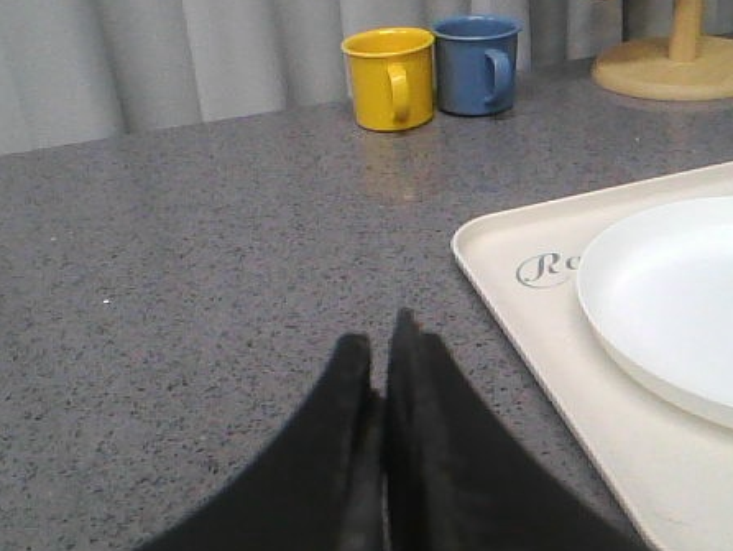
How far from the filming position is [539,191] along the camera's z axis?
1.757 ft

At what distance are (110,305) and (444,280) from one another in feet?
0.626

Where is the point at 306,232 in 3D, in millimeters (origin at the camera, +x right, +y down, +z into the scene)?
(-39, -28, 522)

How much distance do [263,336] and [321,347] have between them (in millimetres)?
34

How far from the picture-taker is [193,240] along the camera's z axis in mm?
527

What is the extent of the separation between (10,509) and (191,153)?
1.225 feet

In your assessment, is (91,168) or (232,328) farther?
(91,168)

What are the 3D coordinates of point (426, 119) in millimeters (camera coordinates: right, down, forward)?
(50, -130, 662)

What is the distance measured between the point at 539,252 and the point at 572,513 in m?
0.399

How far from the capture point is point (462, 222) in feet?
1.672

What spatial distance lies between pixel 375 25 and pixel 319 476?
2.199 feet

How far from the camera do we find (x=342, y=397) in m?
0.100

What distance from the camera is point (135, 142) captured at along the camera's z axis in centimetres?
69.9

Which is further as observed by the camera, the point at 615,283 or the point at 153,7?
the point at 153,7

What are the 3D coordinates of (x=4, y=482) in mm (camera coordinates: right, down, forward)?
(-153, 86, 357)

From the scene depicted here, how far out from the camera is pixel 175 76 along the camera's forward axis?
703 millimetres

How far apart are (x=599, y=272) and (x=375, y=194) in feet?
0.620

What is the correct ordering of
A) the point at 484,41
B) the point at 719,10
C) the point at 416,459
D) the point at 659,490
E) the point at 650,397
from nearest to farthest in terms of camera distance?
the point at 416,459 < the point at 659,490 < the point at 650,397 < the point at 484,41 < the point at 719,10

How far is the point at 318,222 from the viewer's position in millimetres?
531

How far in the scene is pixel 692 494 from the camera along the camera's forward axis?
30.6cm

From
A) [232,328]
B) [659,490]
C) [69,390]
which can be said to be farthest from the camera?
[232,328]

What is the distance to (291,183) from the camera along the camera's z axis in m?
0.590

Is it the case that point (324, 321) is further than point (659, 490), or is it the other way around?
point (324, 321)
